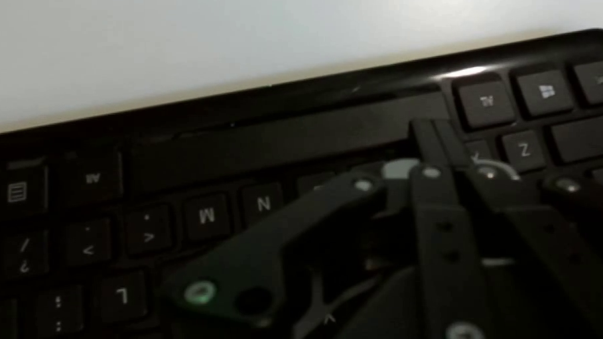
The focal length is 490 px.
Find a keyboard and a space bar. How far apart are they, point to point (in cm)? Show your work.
Keyboard: at (66, 210), depth: about 16.0 cm
Space bar: at (207, 157), depth: about 16.8 cm
Gap in the image plane: about 4.7 cm
Depth gap = 16.8 - 16.0 = 0.8 cm
Distance = sqrt(gap in the image plane^2 + depth gap^2) = sqrt(4.7^2 + 0.8^2) = 4.8 cm
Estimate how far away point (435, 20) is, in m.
0.208
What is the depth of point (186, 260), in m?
0.156
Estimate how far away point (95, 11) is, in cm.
19.9
